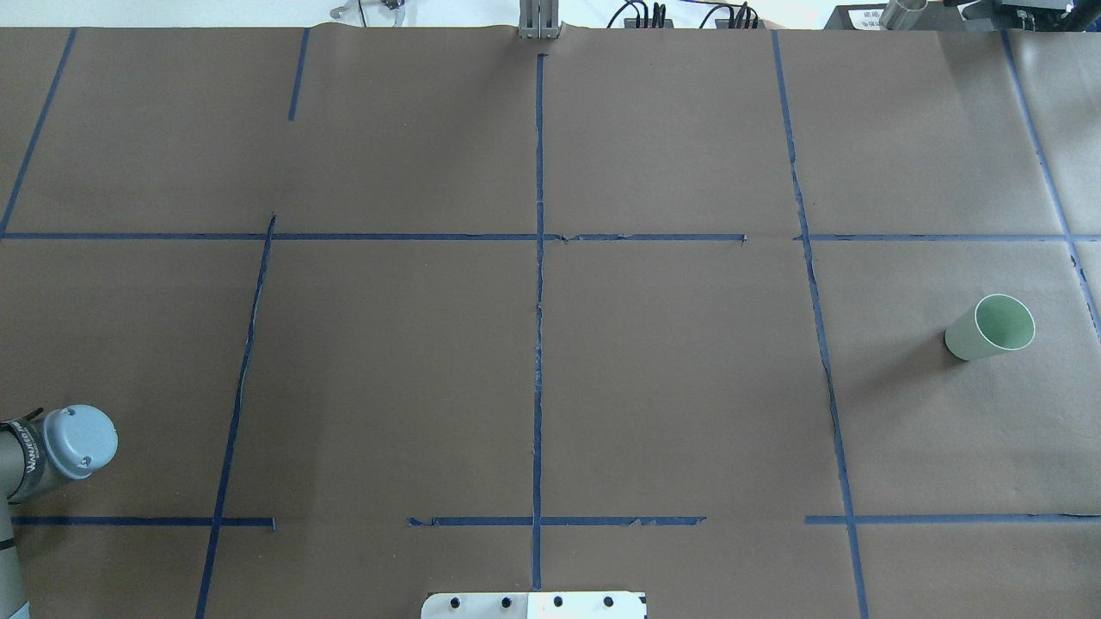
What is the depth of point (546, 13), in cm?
98.3
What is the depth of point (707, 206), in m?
0.922
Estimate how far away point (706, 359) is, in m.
0.831
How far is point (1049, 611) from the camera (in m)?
0.728
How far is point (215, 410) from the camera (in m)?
0.801
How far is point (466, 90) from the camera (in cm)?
99.0
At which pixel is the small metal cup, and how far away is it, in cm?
(898, 15), 107.3 cm
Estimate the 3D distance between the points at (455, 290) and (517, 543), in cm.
35.7
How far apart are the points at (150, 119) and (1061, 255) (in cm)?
143.5
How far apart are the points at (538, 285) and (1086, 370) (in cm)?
77.5
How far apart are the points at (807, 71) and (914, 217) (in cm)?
30.5
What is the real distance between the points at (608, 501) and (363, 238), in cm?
51.8
